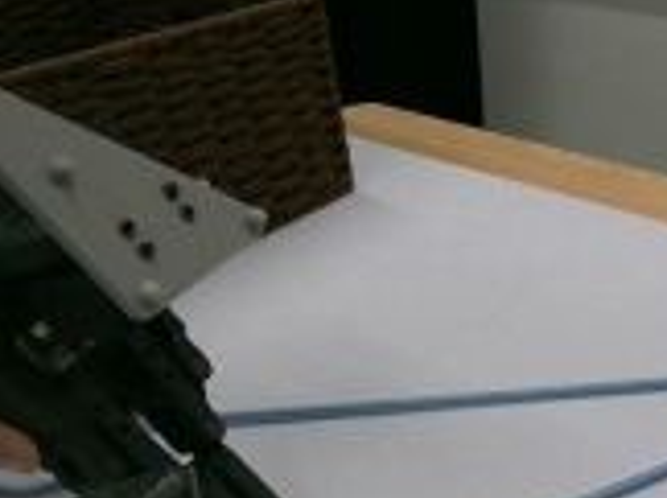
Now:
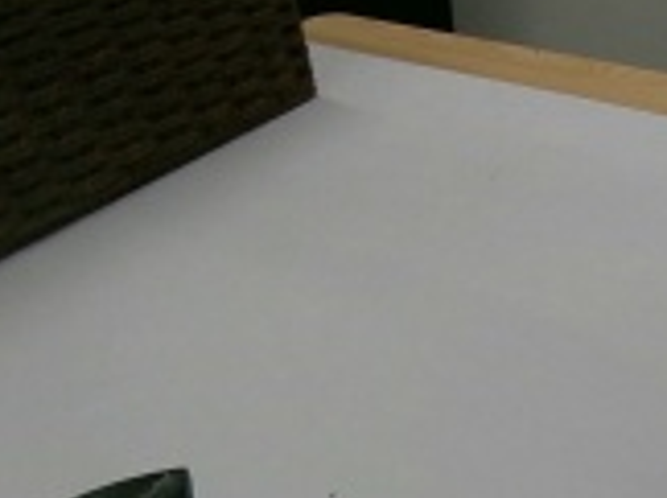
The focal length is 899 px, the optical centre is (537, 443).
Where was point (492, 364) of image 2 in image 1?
[516, 475]
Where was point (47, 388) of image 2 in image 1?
hidden
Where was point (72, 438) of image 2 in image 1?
out of view
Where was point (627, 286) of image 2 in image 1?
[648, 401]
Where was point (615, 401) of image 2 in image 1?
out of view
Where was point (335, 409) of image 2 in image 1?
out of view
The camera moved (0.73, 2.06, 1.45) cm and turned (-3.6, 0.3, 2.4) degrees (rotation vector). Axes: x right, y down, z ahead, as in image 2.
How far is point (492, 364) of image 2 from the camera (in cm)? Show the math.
Match in image 1: (516, 475)
Lens distortion: small
Corrected for the turn = (516, 475) rotated by (3.6, -0.3, -2.4) degrees = (511, 419)
Parallax in y = 419 - 364 = 55 px
Pixels from centre = 419 - 443 = -24 px
Depth = (focal length · move down - pixels from centre · move ahead) / parallax = (899 · 2.06 - (-24) · 1.45) / 55 = (1851.94 - (-34.8)) / 55 = 1886.74 / 55 = 34.3 cm
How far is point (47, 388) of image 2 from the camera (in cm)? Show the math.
Match in image 1: hidden, so can't triangulate
Depth by eye ≈ 35.4 cm
